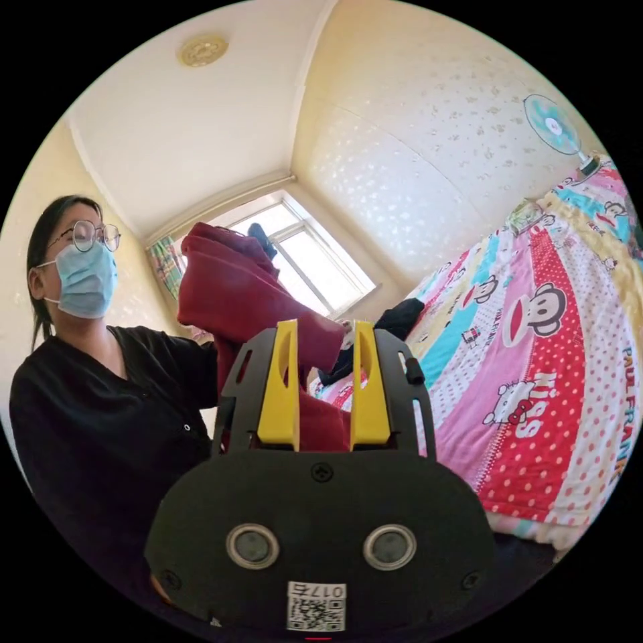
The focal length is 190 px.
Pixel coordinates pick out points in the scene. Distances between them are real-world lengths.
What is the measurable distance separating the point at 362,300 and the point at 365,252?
2.273 ft

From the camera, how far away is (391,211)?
1.652 metres

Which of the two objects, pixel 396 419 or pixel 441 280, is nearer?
pixel 396 419

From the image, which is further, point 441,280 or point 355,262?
point 355,262

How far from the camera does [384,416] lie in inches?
2.56

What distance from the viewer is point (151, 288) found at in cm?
153.4

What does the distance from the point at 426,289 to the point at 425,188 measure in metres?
0.902

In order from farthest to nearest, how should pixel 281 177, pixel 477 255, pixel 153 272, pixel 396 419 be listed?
1. pixel 281 177
2. pixel 153 272
3. pixel 477 255
4. pixel 396 419

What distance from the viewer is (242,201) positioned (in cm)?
216.4

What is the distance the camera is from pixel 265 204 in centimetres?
245.9

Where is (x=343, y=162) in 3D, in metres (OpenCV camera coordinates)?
(0.282, -1.869, 1.615)

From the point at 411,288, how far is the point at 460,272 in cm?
115.3

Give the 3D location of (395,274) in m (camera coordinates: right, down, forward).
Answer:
(0.956, -0.675, 2.174)

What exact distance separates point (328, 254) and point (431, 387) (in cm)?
231.9

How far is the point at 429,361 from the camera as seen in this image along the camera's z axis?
1.578 feet

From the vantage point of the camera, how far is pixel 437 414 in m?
0.282

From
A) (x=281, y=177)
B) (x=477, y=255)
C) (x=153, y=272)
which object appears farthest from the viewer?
(x=281, y=177)

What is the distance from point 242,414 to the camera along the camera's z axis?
0.065 metres

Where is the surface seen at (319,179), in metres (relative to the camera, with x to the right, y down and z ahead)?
(0.012, -2.011, 2.066)

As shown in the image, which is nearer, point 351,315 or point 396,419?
point 396,419

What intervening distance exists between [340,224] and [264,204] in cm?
122.7

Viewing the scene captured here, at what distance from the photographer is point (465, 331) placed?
0.454 metres
